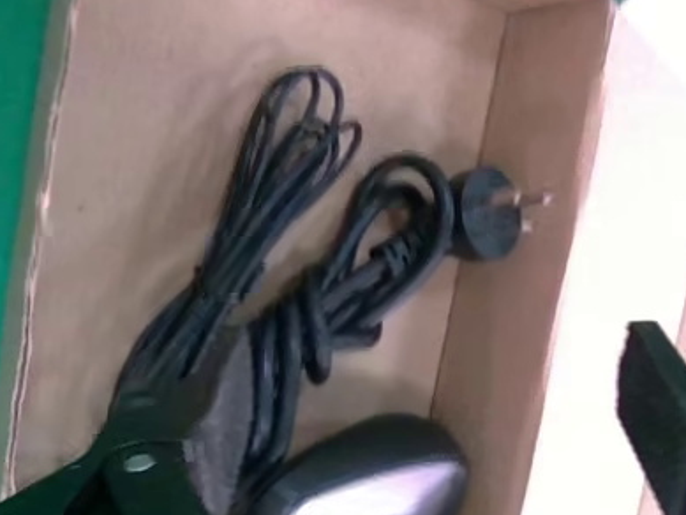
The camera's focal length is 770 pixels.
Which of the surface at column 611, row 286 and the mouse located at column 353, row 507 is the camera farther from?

the surface at column 611, row 286

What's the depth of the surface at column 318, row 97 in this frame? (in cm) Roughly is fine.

27 cm

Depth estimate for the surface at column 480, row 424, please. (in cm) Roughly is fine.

31 cm

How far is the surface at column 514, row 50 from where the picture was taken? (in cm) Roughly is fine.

31 cm

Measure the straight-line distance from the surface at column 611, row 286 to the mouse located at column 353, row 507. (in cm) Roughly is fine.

16 cm

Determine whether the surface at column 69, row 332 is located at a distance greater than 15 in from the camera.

nope

